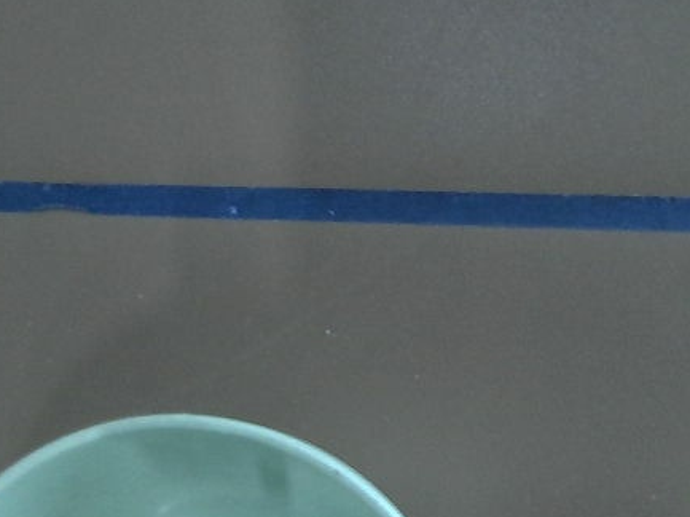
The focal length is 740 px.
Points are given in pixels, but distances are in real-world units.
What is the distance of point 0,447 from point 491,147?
0.17 meters

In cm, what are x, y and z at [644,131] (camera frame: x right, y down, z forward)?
(8.5, -3.6, 20.6)

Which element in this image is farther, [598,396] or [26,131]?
[26,131]

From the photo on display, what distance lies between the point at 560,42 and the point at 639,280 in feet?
0.24

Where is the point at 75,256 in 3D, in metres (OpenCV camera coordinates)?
(-0.082, -0.001, 0.231)

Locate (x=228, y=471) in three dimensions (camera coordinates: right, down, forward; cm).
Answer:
(-3.1, 5.7, 19.9)

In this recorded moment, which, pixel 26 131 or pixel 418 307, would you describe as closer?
pixel 418 307

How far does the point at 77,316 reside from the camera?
23.0 cm

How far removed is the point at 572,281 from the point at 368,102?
0.261 ft

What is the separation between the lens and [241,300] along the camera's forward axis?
0.22 meters

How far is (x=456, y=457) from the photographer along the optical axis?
0.680ft

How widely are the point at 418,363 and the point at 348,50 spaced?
95 mm

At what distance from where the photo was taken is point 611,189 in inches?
8.12

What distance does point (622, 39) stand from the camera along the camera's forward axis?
0.21 meters

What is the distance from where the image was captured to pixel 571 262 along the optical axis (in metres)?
0.21

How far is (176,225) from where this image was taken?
22.7cm

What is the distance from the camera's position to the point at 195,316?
8.79 inches

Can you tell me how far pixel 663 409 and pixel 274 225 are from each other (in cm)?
12.3

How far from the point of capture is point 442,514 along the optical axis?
0.21 meters

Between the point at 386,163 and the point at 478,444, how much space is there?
0.09 m
